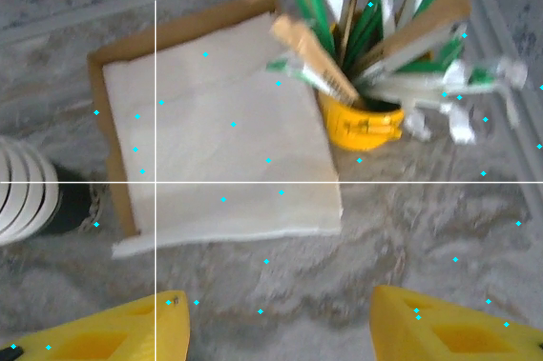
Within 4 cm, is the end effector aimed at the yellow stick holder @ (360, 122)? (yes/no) No
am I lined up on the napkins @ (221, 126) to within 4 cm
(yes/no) No
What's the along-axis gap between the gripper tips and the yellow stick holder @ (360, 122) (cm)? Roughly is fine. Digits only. 23
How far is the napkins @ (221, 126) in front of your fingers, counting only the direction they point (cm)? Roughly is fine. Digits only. 30
